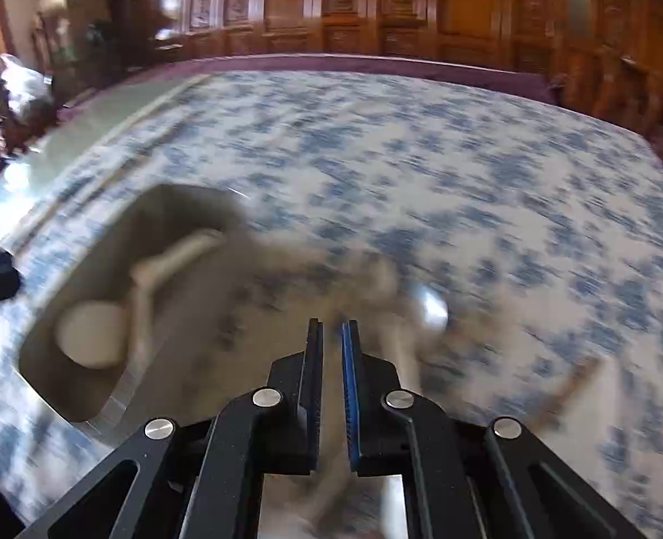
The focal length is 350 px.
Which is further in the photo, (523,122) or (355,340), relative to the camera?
(523,122)

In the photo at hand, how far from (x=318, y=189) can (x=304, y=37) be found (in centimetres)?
115.9

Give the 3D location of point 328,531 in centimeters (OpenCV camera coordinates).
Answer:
(-0.2, 14.4, 14.9)

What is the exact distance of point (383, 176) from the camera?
353 millimetres

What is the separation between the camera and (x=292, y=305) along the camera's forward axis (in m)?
0.253

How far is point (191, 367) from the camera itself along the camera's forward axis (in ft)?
0.698

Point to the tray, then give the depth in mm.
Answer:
(188, 205), 289 mm

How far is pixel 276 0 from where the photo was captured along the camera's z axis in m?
1.079

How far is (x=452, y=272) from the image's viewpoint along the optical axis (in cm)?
26.2

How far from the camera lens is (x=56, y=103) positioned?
117.2 centimetres

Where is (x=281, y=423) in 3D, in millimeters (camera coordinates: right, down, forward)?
(-12, 37, 77)

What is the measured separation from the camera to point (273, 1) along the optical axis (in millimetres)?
1087

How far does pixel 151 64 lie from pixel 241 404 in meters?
2.039

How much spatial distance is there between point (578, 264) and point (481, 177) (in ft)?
0.475

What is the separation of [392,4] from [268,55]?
53.8cm

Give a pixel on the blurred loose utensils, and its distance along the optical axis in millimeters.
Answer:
[423, 306], 228 millimeters

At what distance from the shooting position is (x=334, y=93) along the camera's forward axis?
525mm

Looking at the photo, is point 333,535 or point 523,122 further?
point 523,122

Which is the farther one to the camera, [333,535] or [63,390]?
[63,390]
